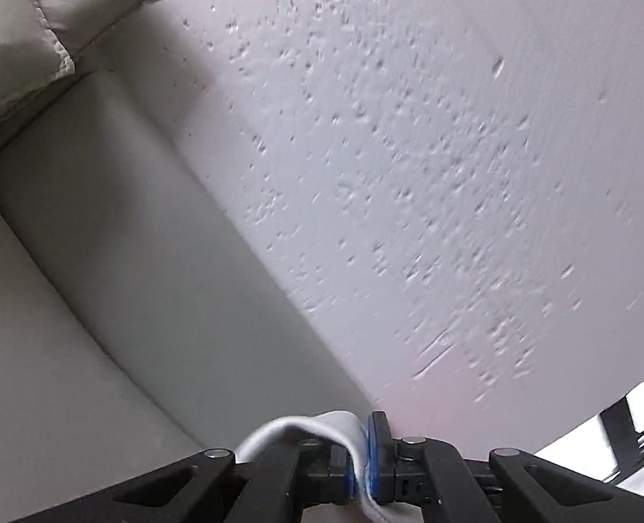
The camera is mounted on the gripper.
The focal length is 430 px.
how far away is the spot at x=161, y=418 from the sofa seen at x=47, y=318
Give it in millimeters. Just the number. 216
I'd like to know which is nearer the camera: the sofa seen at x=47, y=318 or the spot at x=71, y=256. sofa seen at x=47, y=318
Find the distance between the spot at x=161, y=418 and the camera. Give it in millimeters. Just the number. 541
